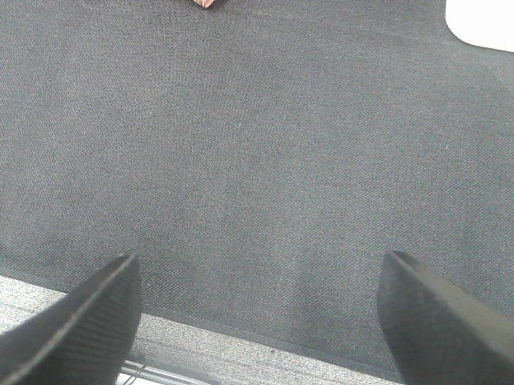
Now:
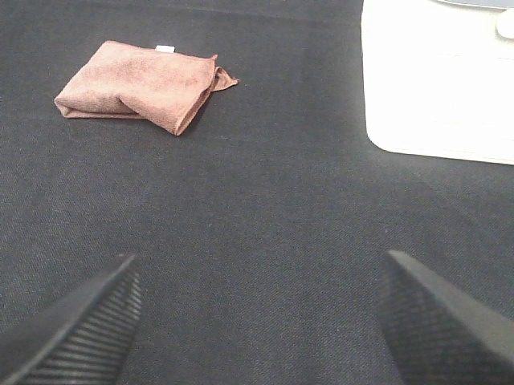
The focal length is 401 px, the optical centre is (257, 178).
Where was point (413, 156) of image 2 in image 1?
[499, 51]
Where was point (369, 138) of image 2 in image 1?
[447, 24]
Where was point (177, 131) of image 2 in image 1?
[205, 3]
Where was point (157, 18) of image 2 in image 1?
out of view
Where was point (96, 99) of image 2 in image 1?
out of view
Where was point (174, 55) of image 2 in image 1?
out of view
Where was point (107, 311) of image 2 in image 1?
on the gripper
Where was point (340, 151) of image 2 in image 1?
[406, 40]
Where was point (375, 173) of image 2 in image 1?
[446, 72]
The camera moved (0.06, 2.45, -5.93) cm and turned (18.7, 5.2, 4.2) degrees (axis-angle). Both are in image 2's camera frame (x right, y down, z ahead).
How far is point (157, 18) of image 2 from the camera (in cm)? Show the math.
In image 1: out of view, so can't triangulate
Depth ≈ 65.5 cm
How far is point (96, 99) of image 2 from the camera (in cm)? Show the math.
In image 1: out of view, so can't triangulate
Depth ≈ 49.7 cm
